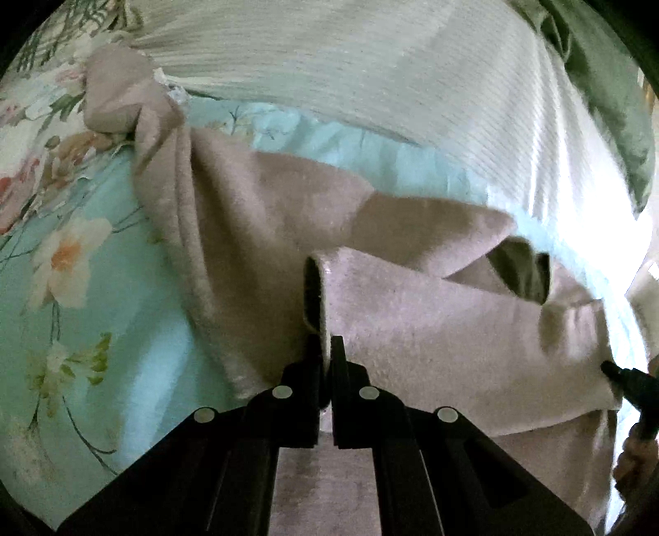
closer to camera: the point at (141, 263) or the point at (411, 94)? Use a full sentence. Of the point at (141, 263) and the point at (411, 94), the camera is closer to the point at (141, 263).
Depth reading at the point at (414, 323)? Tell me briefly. The camera depth at the point at (414, 323) is 144 mm.
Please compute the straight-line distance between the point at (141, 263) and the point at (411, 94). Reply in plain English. Straight-line distance, the point at (141, 263) to the point at (411, 94): 303 mm.
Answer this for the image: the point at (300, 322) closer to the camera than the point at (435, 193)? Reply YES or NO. YES
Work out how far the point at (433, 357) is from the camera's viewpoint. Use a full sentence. The point at (433, 357) lies at roughly 139 mm from the camera.
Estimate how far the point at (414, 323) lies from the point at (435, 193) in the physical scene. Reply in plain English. Straight-line distance, the point at (435, 193) to the point at (414, 323): 174 mm.
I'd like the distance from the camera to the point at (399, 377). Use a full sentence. The camera sees the point at (399, 377) at a depth of 126 mm.
